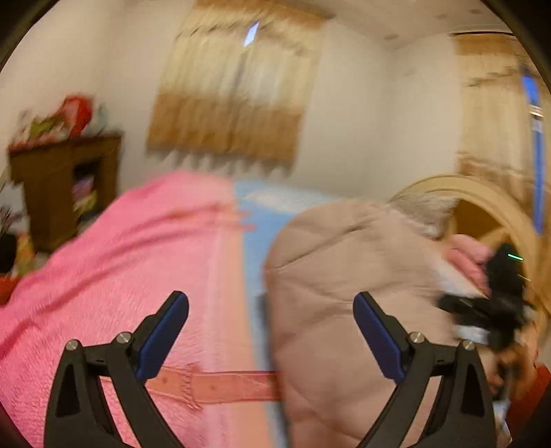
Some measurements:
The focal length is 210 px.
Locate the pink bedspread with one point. 114,283
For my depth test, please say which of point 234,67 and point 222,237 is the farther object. Point 234,67.
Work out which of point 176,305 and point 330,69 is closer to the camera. Point 176,305.
